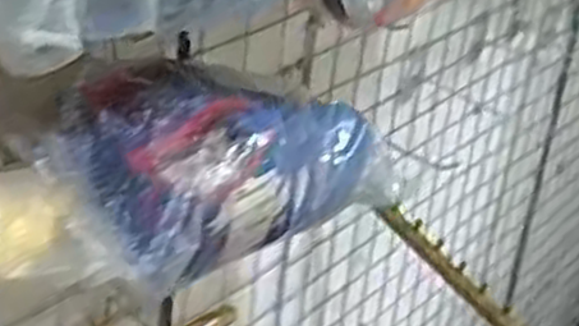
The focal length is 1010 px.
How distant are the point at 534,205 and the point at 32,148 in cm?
142.1

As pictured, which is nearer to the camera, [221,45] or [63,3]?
[63,3]

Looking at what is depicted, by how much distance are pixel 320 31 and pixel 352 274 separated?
0.43 metres

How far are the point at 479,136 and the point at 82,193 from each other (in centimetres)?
101.9

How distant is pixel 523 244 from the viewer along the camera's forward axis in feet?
6.18

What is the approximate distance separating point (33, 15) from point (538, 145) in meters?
1.38

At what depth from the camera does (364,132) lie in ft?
2.66

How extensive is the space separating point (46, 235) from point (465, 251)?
4.019 feet

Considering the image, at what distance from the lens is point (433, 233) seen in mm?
1577

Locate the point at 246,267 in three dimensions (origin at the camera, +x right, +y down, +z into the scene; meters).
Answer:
(-0.045, 0.108, 1.062)

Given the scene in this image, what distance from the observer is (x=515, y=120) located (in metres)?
1.60

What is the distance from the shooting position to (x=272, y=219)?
691 millimetres

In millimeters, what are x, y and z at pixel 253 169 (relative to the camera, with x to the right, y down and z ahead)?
(-23, 4, 658)

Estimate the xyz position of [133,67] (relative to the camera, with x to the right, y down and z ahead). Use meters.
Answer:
(-0.103, -0.063, 0.664)

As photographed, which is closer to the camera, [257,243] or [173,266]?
[173,266]

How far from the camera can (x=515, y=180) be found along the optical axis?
69.16 inches

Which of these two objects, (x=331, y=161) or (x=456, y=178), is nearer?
(x=331, y=161)

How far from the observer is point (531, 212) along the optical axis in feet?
6.17

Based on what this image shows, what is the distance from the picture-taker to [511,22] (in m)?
1.47

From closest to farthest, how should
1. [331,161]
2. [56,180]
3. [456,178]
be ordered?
[56,180] → [331,161] → [456,178]

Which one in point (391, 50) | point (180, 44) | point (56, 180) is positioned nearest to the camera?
point (56, 180)

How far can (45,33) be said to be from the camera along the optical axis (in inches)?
18.56

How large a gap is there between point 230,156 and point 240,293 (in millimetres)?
464
